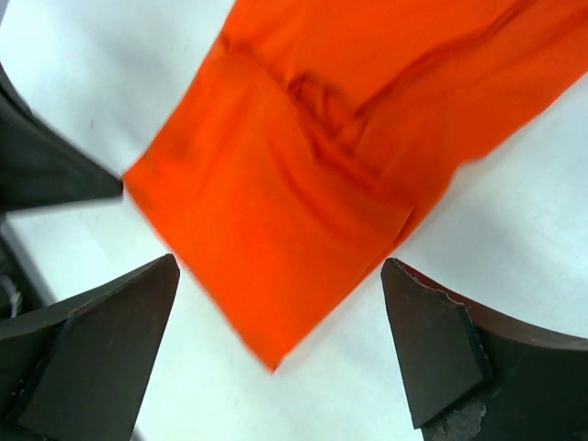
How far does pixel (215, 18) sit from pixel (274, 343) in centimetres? approximately 28.9 cm
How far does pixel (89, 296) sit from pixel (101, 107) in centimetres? approximately 37.0 cm
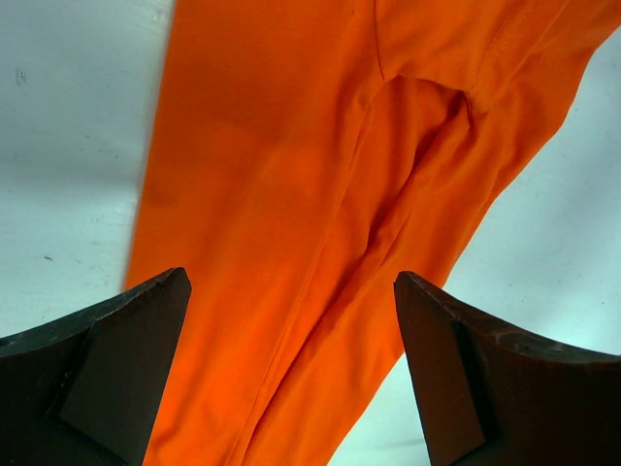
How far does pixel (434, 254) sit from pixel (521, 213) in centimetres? approximately 9.1 cm
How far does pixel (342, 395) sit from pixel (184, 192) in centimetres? approximately 23.7 cm
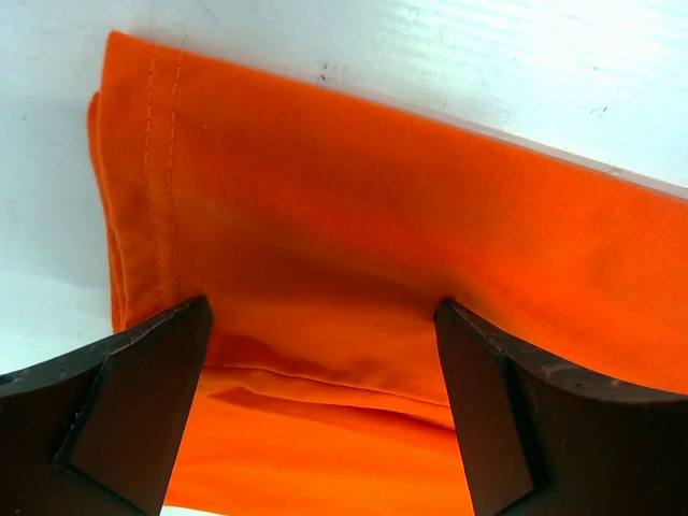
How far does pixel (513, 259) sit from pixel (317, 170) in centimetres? approximately 6.8 cm
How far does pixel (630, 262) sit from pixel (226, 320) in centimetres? approximately 13.5 cm
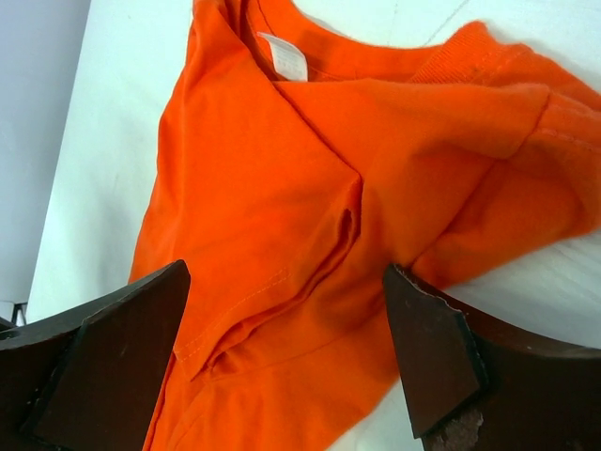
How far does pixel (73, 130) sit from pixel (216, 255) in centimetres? approximately 43.5 cm
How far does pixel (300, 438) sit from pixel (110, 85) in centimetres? approximately 42.2 cm
